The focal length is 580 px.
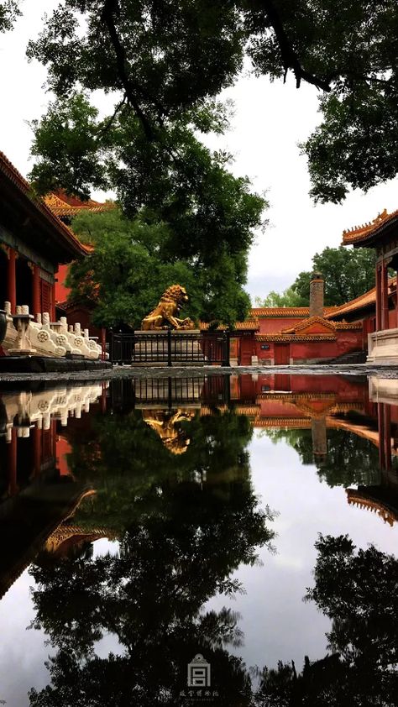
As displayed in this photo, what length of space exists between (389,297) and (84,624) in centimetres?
2433

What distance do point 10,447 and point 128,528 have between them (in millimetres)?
1389

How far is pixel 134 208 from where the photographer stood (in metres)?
10.9

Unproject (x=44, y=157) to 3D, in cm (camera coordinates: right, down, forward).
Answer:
(-252, -321, 952)

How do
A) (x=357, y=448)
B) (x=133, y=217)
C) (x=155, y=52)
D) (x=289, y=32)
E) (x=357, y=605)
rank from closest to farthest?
(x=357, y=605), (x=357, y=448), (x=289, y=32), (x=155, y=52), (x=133, y=217)

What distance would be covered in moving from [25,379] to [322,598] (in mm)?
7238

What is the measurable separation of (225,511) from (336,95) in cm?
839

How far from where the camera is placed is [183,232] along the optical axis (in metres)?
10.5

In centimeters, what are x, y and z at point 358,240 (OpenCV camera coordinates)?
(585, -415, 2139)

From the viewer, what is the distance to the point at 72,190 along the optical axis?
32.2ft

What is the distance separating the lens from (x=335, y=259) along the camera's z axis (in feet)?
144

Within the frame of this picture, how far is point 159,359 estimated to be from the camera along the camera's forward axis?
63.0ft

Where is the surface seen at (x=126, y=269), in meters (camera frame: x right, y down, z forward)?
(-2.78, -3.20, 22.27)

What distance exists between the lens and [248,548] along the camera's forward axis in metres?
1.15

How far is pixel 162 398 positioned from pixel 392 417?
2.69 m

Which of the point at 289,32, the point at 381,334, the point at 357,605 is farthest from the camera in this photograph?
the point at 381,334

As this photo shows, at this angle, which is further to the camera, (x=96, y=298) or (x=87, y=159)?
(x=96, y=298)

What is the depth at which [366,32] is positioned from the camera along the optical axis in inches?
295

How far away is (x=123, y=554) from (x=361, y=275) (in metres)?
44.4

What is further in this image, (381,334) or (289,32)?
(381,334)

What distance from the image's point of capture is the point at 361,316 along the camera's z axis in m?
30.7

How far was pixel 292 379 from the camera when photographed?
9.99 meters

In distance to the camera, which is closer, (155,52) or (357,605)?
(357,605)
